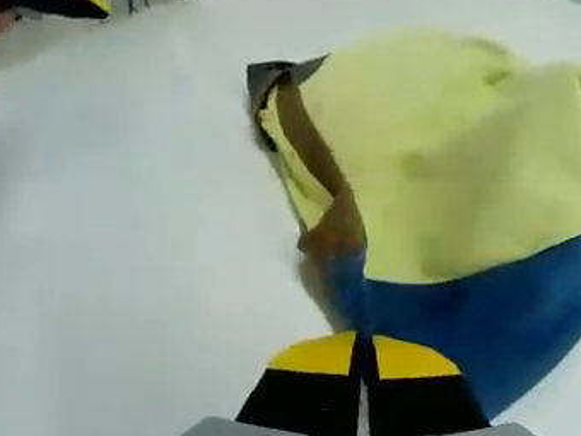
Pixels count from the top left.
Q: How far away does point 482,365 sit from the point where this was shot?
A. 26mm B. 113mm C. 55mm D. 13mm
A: B. 113mm
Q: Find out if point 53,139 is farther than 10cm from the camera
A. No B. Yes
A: B. Yes
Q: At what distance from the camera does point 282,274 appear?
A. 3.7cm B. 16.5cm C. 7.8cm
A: B. 16.5cm
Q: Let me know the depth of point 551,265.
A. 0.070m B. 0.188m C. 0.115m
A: C. 0.115m
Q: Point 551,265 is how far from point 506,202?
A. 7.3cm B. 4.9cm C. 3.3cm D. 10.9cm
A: C. 3.3cm
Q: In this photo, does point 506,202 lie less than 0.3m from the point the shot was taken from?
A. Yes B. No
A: A. Yes
